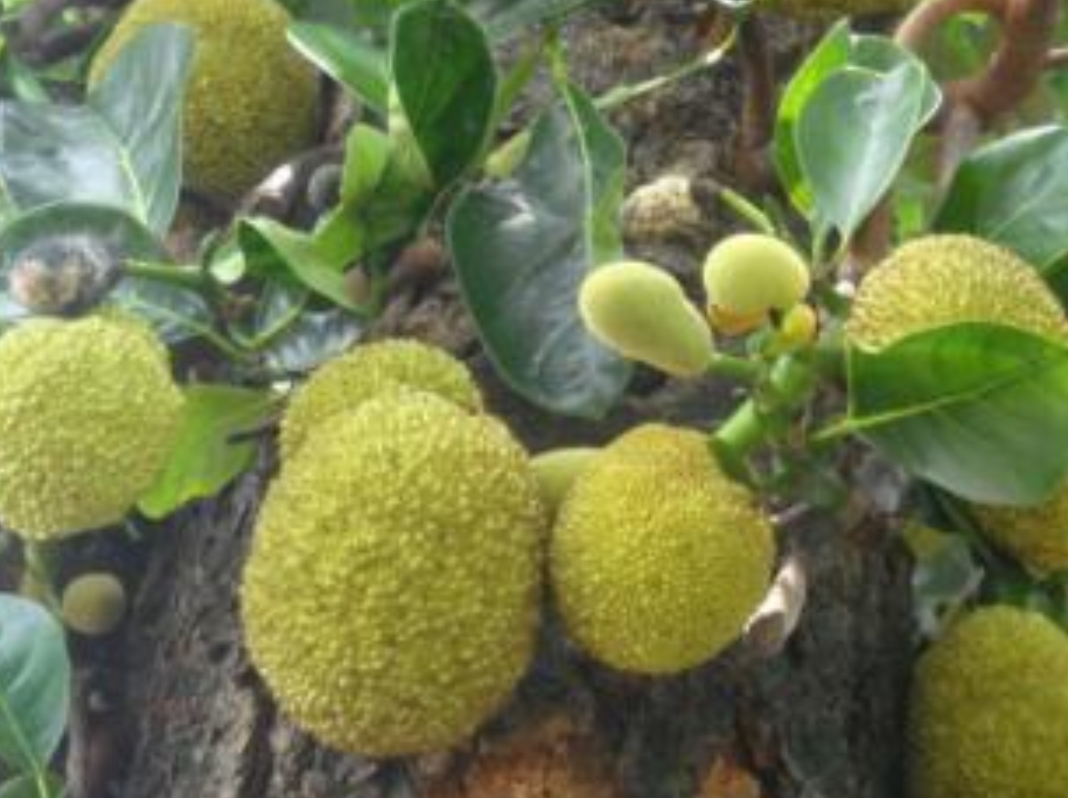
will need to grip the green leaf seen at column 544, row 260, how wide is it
0.08 metres
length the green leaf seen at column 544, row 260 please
0.16 metres
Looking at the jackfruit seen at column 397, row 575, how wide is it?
0.16 metres
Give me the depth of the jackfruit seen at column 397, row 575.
1.35 metres
